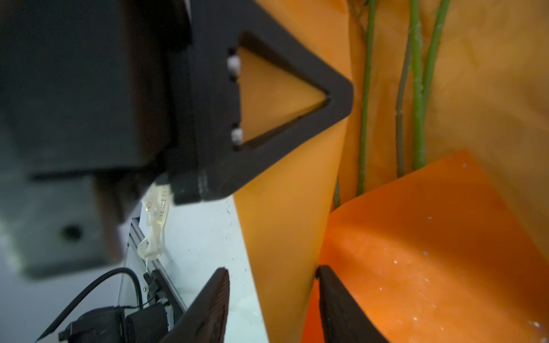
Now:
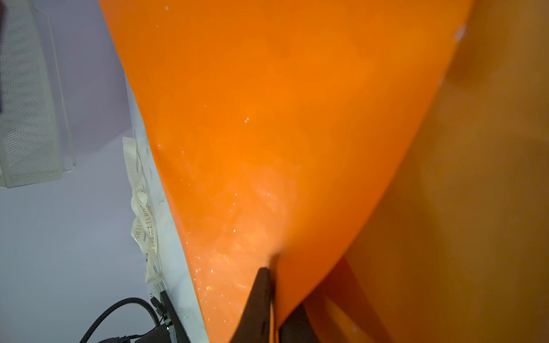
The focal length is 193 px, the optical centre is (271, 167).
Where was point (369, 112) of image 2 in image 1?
out of view
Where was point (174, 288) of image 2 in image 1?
[181, 267]
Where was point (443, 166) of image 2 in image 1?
out of view
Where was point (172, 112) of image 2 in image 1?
hidden
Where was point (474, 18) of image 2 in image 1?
out of view
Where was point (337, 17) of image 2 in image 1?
out of view
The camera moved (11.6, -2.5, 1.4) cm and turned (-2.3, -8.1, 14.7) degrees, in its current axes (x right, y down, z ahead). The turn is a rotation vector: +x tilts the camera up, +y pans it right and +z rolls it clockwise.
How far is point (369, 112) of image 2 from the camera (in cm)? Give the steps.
In image 1: out of view, so can't triangulate
Depth ≈ 5.5 cm
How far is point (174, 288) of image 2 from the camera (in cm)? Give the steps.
In image 1: (181, 267)
Lens distortion: small, but non-square pixels can throw off triangulation
Depth ≈ 35.3 cm
